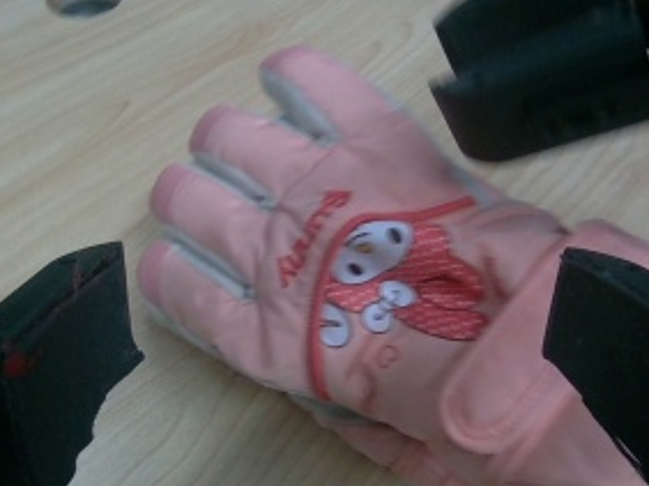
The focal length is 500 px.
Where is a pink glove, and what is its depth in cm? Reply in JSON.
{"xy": [350, 270], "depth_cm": 14.4}
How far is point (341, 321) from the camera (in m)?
0.145
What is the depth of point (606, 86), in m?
0.096
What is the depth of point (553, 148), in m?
0.109
